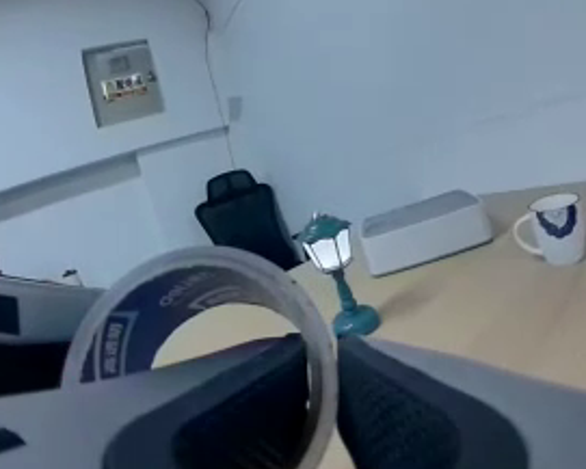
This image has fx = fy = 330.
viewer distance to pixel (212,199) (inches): 79.5
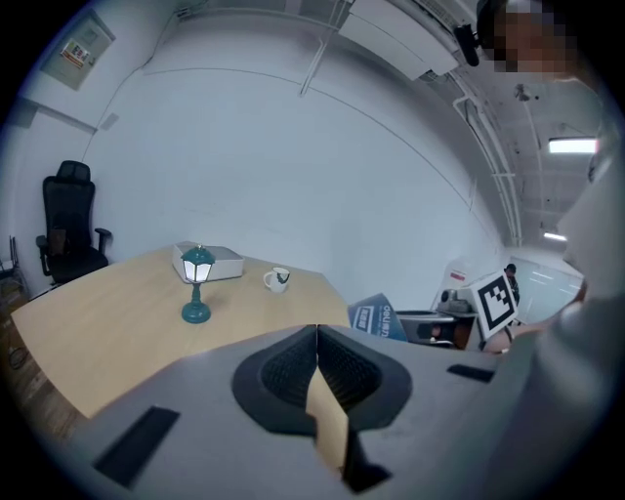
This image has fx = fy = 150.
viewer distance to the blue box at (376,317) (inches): 5.1
